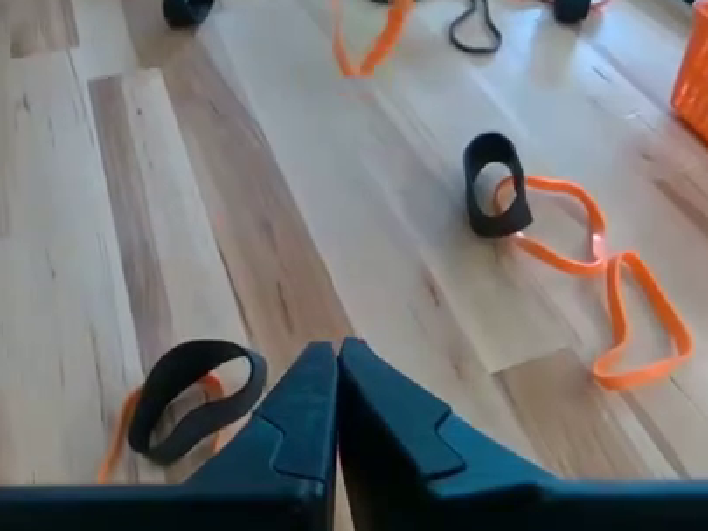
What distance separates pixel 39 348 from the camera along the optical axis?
0.720ft

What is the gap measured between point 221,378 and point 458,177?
0.160m

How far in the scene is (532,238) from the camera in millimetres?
279

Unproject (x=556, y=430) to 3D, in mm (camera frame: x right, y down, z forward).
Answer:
(75, 62, 222)

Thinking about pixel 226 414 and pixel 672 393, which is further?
pixel 672 393

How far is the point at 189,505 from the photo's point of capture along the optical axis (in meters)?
0.032

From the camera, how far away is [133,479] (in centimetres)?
19.3

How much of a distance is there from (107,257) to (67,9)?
0.755 ft

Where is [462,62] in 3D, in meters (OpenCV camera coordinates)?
(0.066, -0.126, 0.361)

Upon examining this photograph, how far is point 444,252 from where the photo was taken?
26.9cm

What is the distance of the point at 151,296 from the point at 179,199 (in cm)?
5.8

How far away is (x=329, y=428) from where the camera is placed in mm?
69

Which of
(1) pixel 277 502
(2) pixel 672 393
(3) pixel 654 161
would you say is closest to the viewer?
(1) pixel 277 502

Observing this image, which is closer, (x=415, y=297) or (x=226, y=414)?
(x=226, y=414)

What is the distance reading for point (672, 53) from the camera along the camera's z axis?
1.250 ft

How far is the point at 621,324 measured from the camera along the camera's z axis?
25.0 centimetres

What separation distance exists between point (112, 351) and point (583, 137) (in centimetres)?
26.8

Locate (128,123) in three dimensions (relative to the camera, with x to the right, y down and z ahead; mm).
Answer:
(-127, -80, 305)

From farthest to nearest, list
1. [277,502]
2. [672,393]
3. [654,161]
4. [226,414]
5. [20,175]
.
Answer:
[654,161]
[20,175]
[672,393]
[226,414]
[277,502]

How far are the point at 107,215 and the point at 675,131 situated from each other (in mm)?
309

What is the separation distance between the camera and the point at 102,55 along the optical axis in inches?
13.48

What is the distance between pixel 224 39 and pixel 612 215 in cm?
25.2
